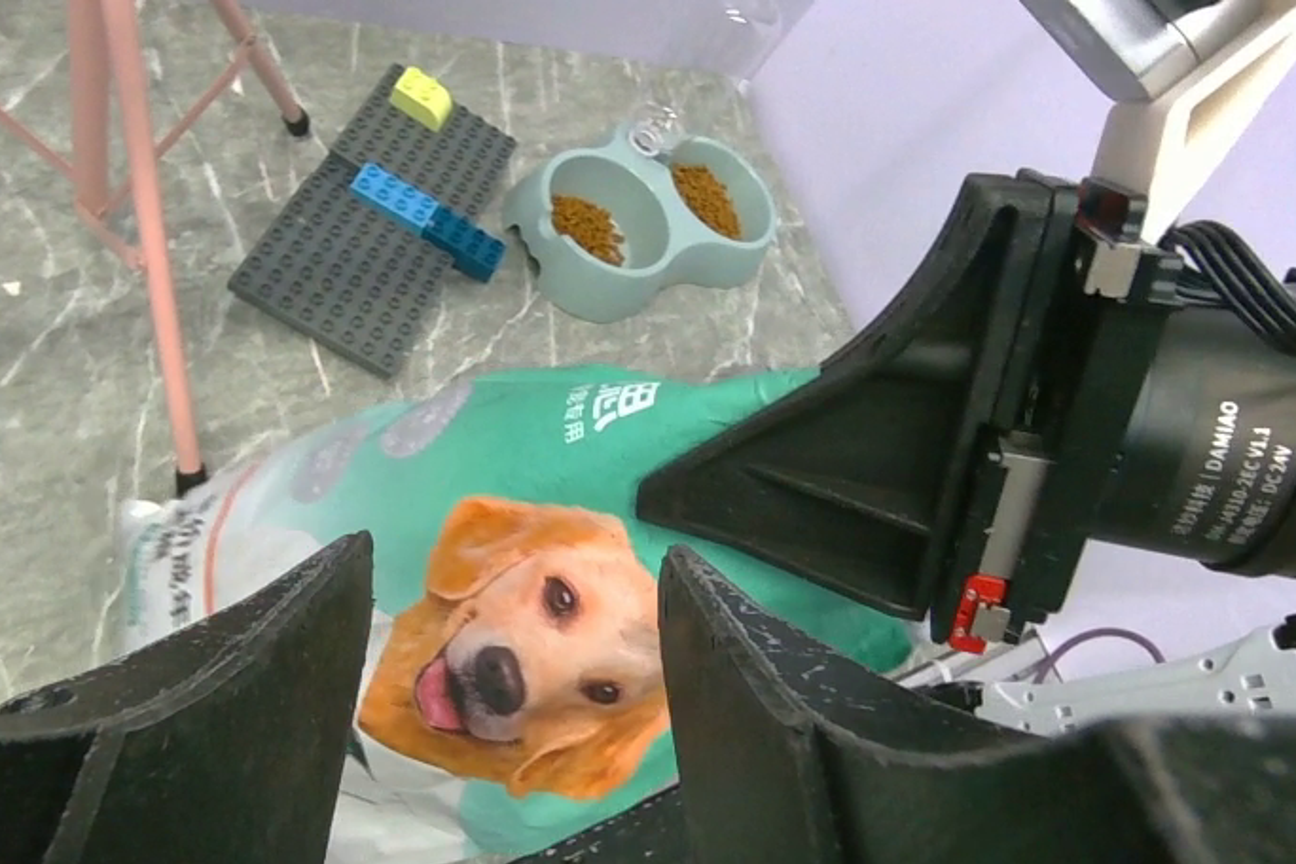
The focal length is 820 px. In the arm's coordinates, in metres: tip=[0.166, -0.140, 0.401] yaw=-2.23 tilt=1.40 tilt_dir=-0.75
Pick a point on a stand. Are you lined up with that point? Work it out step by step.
Stand: at (112, 52)
Where the gripper would land if it went straight down: (213, 777)
Offset right in the picture ≈ -0.127 m
Offset up in the picture ≈ 0.271 m
Picture right, in the arm's axes = (cos(yaw), sin(yaw)) = (cos(-2.23), sin(-2.23)) = (-0.612, -0.790)
Picture up, in the arm's axes = (-sin(yaw), cos(yaw)) = (0.790, -0.612)
Move = offset right × picture right + offset up × picture up = -0.127 × (-0.612, -0.790) + 0.271 × (0.790, -0.612) = (0.292, -0.066) m
New position = tip + move = (0.166, -0.140) + (0.292, -0.066) = (0.458, -0.206) m
Length of the move = √(0.292² + (-0.066)²) = 0.299 m
Lined up (within 0.02 m)? 0.299 ≥ 0.02, so no
